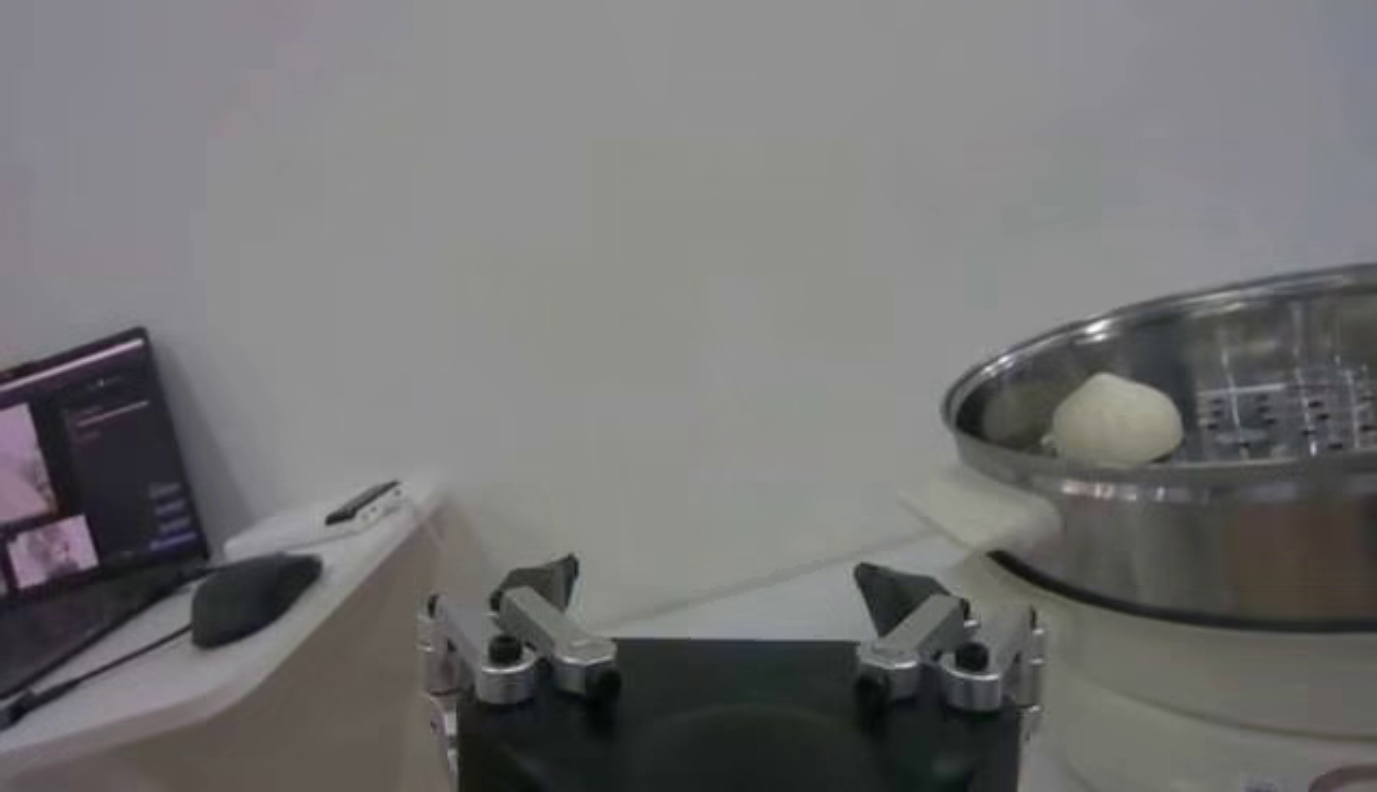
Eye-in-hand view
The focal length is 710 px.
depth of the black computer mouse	49.9 cm
